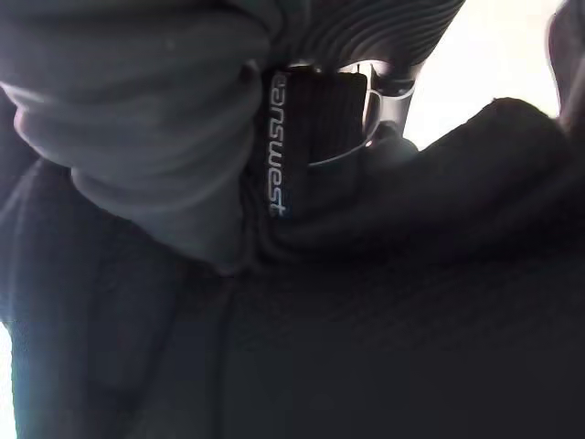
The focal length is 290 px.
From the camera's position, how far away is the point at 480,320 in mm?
51

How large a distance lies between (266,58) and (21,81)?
0.049 meters

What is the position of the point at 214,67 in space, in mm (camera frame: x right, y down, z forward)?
(-10, -26, 45)

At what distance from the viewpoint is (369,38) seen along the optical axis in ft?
0.233

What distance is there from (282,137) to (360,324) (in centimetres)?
6.1

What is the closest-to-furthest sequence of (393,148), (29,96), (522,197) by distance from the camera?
(29,96), (522,197), (393,148)

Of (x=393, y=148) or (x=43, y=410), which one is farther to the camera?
(x=393, y=148)

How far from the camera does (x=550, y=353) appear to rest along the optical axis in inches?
1.82

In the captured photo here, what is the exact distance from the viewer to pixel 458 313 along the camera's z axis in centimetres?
5.3

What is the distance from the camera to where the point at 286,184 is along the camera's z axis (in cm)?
8.7

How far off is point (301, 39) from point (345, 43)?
0.043 ft

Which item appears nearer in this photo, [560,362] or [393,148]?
[560,362]

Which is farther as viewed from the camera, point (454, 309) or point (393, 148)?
point (393, 148)

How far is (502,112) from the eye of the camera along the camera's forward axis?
2.44 inches

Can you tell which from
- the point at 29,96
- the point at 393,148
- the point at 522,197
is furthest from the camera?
the point at 393,148

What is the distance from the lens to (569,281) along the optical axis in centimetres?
5.1

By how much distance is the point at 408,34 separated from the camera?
3.00 inches

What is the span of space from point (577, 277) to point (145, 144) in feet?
0.255

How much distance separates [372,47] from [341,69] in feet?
0.048

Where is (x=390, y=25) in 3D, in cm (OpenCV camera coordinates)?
(2.7, -5.1, 7.0)

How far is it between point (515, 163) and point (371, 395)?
0.052 meters

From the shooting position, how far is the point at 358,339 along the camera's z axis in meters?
0.055

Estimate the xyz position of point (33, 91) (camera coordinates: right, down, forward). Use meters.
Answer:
(-0.030, -0.017, 0.034)
